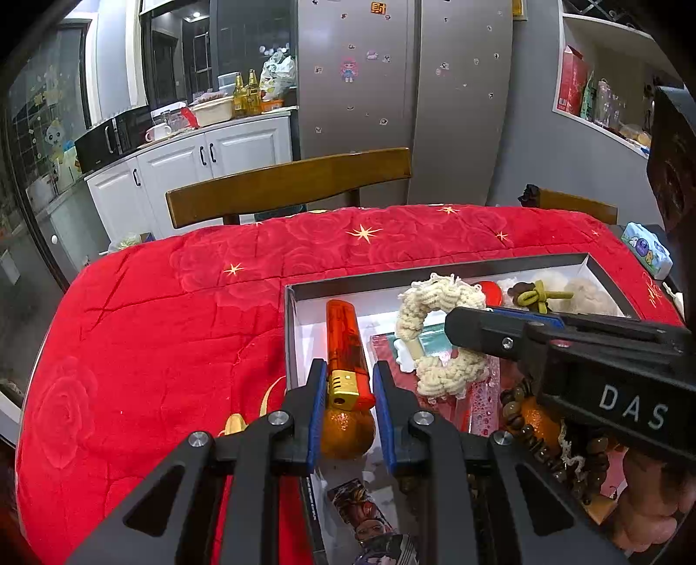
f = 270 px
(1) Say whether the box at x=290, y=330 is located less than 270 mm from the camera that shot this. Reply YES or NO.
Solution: YES
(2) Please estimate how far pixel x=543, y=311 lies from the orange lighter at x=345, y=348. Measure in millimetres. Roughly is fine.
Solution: 122 mm
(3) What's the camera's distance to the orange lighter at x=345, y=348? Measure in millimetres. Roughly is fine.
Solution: 132 mm
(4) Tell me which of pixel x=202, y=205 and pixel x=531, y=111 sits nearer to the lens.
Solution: Pixel x=202, y=205
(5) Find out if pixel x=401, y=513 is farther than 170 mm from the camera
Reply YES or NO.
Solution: NO
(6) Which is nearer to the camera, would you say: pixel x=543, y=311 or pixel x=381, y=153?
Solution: Pixel x=543, y=311
